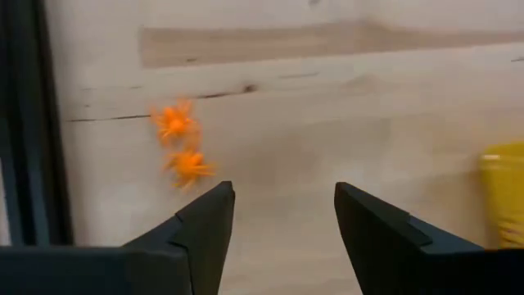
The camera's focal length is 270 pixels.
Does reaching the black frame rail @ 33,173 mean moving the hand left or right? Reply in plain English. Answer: I'd say left.
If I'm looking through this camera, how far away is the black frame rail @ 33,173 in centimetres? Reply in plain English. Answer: It's roughly 14.4 cm from the lens.
